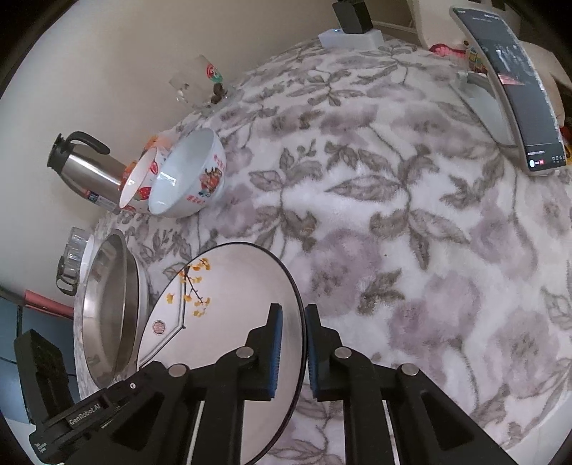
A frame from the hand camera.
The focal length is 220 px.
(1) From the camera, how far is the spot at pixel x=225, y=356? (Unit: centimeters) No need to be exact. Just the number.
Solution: 8
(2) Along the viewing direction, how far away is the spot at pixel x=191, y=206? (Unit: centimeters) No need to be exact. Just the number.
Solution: 20
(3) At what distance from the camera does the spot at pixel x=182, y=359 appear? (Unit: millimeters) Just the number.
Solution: 171
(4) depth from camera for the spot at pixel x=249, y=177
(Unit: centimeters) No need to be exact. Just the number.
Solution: 22
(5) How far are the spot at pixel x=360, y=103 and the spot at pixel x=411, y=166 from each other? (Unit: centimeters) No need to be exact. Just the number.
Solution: 10
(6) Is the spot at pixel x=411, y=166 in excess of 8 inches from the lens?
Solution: no
